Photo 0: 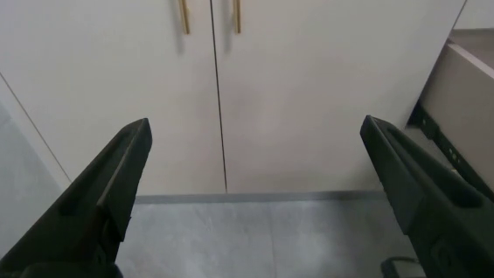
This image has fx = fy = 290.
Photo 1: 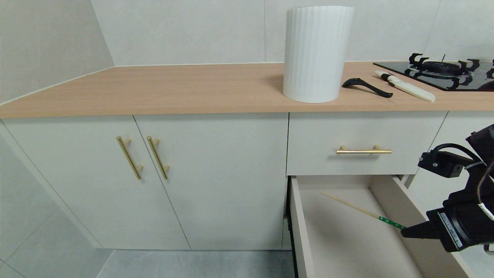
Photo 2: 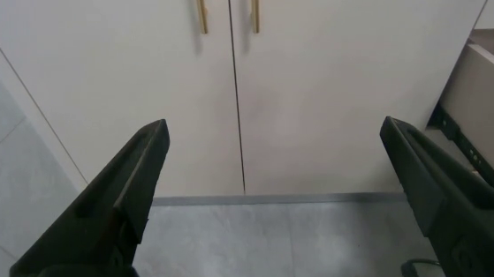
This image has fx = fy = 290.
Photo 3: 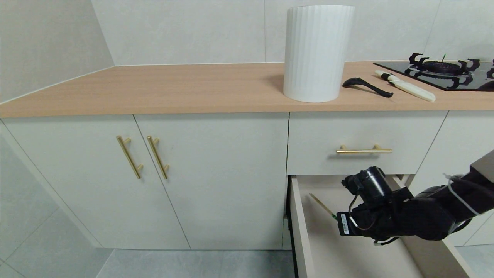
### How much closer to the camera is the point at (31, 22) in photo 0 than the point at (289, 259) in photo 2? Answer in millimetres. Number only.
275

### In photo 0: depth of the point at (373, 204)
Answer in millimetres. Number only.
808

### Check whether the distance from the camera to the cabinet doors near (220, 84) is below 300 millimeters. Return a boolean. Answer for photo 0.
false

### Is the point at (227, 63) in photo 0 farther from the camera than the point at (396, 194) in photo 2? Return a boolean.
false

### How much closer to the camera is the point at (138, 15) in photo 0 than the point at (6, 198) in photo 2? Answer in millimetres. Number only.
83

